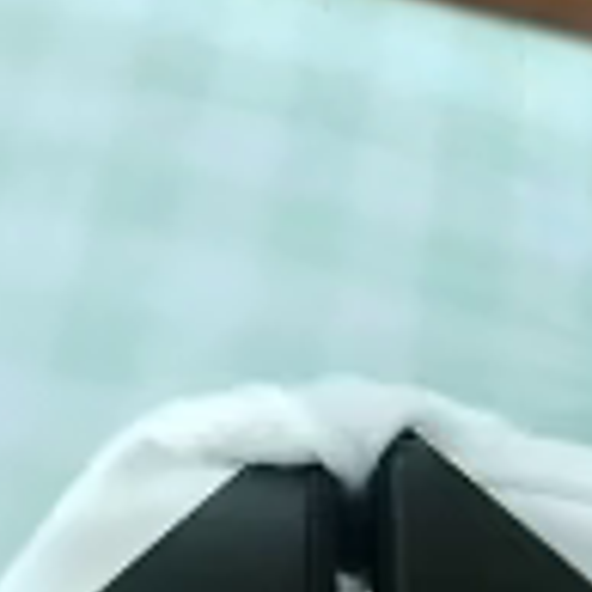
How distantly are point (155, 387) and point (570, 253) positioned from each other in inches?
8.34

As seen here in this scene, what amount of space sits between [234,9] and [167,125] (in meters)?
0.079

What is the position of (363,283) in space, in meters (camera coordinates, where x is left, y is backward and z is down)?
(-0.030, -0.660, -0.006)

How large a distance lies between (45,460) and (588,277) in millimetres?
266

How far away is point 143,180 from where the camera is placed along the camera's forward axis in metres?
0.659

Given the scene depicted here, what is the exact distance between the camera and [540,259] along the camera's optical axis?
686 mm

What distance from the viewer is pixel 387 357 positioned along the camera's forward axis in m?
0.639

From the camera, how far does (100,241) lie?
0.640 meters

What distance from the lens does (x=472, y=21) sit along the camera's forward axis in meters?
0.739

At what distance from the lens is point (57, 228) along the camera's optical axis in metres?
0.639

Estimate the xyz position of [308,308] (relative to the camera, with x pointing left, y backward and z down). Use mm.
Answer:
(-5, -644, 5)

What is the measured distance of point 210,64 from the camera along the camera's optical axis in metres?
0.697

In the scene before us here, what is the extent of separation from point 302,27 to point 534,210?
0.476 ft

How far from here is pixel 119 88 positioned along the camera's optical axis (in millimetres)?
681

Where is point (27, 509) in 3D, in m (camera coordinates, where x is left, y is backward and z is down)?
(0.104, -0.577, 0.083)

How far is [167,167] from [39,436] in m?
0.142

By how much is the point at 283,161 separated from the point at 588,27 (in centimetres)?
19.1

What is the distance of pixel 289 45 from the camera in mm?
710
